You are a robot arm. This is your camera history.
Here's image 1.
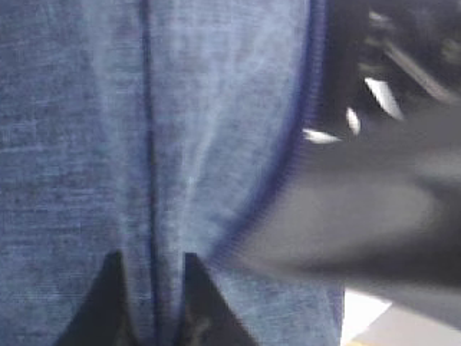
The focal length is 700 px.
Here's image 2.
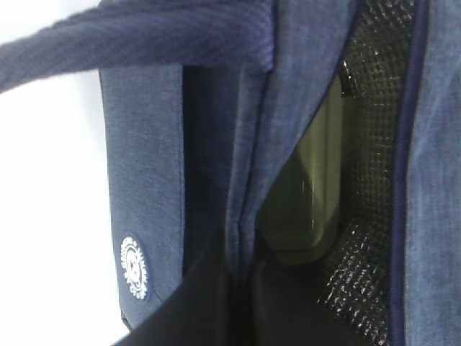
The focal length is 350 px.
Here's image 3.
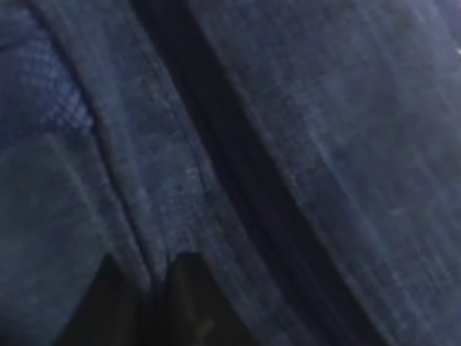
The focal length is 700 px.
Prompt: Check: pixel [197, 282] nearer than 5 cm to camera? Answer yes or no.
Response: no

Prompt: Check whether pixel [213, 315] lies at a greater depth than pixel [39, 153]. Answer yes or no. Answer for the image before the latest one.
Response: no

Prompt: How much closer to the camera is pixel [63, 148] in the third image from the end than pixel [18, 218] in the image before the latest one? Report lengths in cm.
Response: 12.7 cm

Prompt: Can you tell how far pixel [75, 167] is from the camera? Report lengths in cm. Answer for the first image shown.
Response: 11.6 cm

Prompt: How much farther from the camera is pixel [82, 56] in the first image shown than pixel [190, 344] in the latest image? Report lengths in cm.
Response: 2.1 cm

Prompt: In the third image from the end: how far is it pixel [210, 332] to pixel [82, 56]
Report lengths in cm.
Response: 4.7 cm

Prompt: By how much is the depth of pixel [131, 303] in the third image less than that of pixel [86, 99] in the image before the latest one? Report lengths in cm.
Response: 14.8 cm

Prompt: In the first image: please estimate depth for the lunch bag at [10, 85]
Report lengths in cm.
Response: 11.3 cm

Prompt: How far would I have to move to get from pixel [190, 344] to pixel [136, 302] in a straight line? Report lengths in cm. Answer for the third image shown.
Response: 1.4 cm

